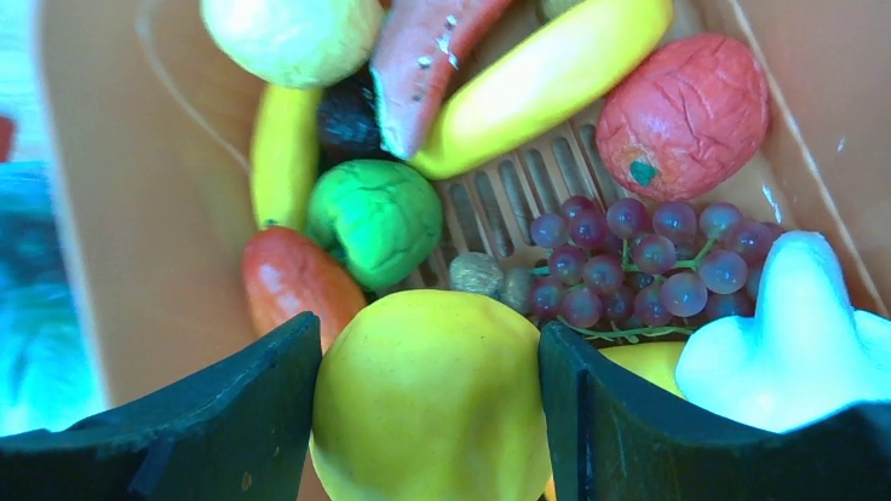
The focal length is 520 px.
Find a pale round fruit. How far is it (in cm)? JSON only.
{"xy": [288, 19], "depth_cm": 22.8}
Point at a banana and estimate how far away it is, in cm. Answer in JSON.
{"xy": [541, 68], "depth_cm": 22.1}
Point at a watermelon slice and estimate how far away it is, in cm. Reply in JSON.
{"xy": [432, 44], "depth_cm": 25.7}
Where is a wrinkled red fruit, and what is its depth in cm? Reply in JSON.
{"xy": [688, 110], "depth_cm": 20.8}
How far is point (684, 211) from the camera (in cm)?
23.0
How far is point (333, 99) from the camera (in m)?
0.280
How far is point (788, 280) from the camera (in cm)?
18.5
